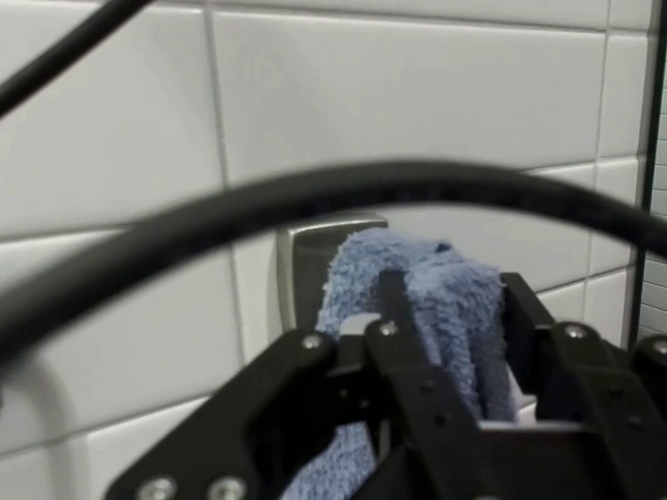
Question: In the actual world, pixel column 74, row 81 is how far from pixel column 513, row 449 (millimeters)?
Answer: 162 mm

Question: What is the true 3D distance from pixel column 117, row 171 to the square metal plate at pixel column 315, row 260 (millimeters)?
Answer: 79 mm

Question: Would you say the square metal plate at pixel column 315, row 260 sits under 400 mm away from the camera?
Answer: Yes

Question: i need the depth for pixel column 117, row 171
I need it in millimeters.
Answer: 178 mm

Question: Say how much deeper pixel column 586, row 128 sits than pixel column 74, row 81. I need it in millimeters.
Answer: 119 mm

Question: Depth to pixel column 246, row 329, please. I need it in millimeters.
Answer: 214 mm

